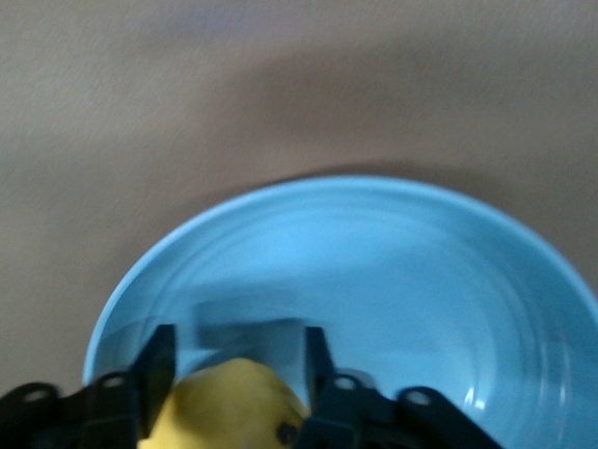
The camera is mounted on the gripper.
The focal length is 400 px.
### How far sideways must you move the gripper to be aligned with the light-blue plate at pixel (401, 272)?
0.062 meters to the right

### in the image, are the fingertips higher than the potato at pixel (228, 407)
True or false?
true

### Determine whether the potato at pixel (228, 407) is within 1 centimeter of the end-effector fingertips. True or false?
false

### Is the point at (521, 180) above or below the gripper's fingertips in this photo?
above

